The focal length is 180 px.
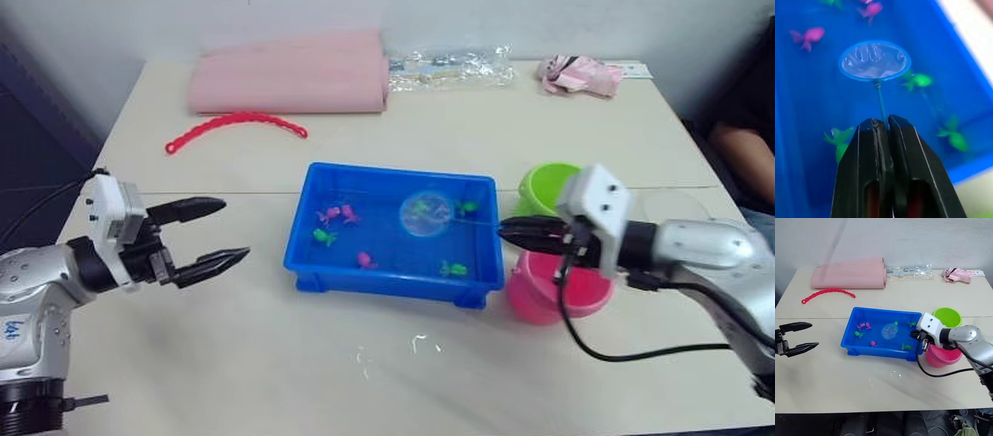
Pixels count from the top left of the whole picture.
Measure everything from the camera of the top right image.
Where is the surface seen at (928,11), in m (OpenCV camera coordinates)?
(0.050, -0.110, 0.202)

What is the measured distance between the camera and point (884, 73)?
181mm

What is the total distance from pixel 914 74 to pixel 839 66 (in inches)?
3.49

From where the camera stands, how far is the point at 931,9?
0.198 metres

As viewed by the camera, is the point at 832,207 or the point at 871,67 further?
the point at 871,67

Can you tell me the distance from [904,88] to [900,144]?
0.147m

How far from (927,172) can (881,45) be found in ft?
0.533

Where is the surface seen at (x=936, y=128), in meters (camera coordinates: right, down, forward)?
(0.057, 0.022, 0.198)

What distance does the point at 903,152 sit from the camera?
6.4cm

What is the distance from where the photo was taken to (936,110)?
205 mm

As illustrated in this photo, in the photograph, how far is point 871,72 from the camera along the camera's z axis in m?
0.182

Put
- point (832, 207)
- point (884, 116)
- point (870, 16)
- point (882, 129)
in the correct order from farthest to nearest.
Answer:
point (870, 16), point (884, 116), point (882, 129), point (832, 207)

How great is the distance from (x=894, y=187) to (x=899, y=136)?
0.059 feet

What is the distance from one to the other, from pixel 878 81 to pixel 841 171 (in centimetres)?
12.9

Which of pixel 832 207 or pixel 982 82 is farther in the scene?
pixel 982 82

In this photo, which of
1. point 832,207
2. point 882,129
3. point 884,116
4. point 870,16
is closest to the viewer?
point 832,207

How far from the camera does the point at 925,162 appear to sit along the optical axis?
6.2 cm

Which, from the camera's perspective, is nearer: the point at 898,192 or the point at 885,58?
the point at 898,192

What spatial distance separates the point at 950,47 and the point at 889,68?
0.066 meters

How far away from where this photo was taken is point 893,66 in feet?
0.606

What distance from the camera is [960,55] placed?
17.9 centimetres

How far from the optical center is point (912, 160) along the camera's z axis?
0.062m

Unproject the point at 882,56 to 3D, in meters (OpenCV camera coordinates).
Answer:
(-0.002, -0.056, 0.189)
